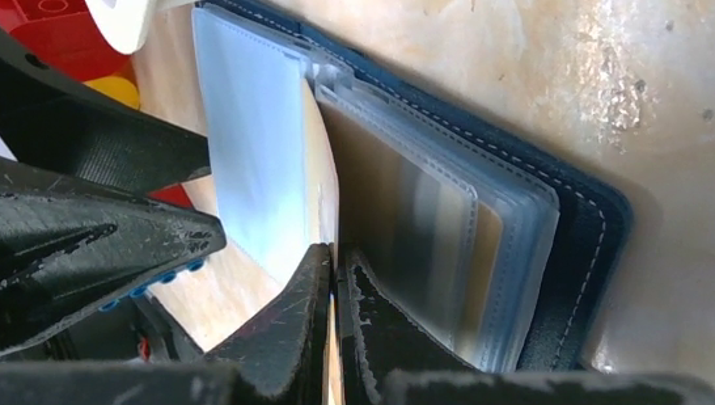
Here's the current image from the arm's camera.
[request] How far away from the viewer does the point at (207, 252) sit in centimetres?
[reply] The picture puts the point at (207, 252) at a depth of 19.6 centimetres.
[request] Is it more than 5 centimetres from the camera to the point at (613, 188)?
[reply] Yes
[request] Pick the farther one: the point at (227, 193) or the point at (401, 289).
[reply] Comparing the point at (401, 289) and the point at (227, 193), the more distant object is the point at (227, 193).
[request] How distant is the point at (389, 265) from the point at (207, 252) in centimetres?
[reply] The distance from the point at (207, 252) to the point at (389, 265) is 8.4 centimetres.
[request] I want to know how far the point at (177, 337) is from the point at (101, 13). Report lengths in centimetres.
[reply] Going straight from the point at (177, 337) to the point at (101, 13) covers 40.3 centimetres.
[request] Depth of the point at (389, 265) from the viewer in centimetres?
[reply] The point at (389, 265) is at a depth of 13.7 centimetres.
